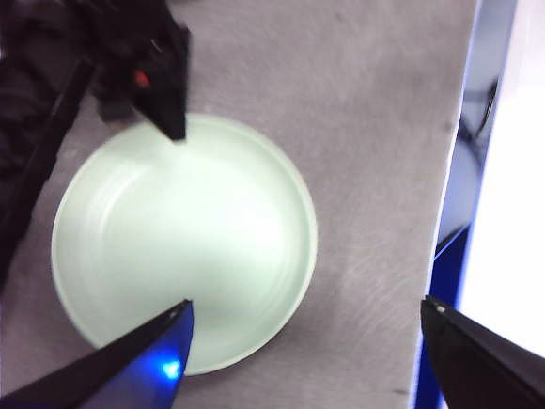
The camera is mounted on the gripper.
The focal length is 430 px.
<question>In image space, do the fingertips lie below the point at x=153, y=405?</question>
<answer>no</answer>
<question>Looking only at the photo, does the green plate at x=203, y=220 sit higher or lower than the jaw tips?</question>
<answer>higher</answer>
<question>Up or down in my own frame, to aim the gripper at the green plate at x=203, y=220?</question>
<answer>down</answer>
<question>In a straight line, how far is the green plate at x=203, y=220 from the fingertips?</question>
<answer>~249 mm</answer>
